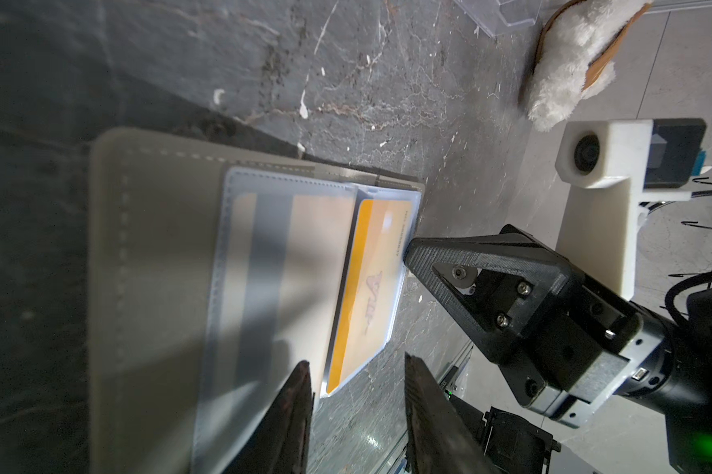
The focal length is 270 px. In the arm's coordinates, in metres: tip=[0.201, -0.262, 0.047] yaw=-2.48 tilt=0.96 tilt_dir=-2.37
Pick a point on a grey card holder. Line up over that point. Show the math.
Grey card holder: at (149, 288)
Spot straight below the gripper: (293, 337)
Offset right in the image: about -0.040 m
Offset up in the image: about 0.044 m
Image right, in the arm's axes = (cos(yaw), sin(yaw)) = (cos(-2.48), sin(-2.48)) = (-0.789, -0.614)
Image up, in the arm's axes = (-sin(yaw), cos(yaw)) = (0.614, -0.789)
Move = offset right * image right + offset up * image up = -0.040 * (-0.789, -0.614) + 0.044 * (0.614, -0.789) = (0.059, -0.010) m
Goal = tip + move = (0.201, -0.262) + (0.059, -0.010) = (0.260, -0.272) m
Length of the move = sqrt(0.059^2 + (-0.010)^2) = 0.060 m
Lined up before moving (within 0.02 m)? 0.060 >= 0.02, so no
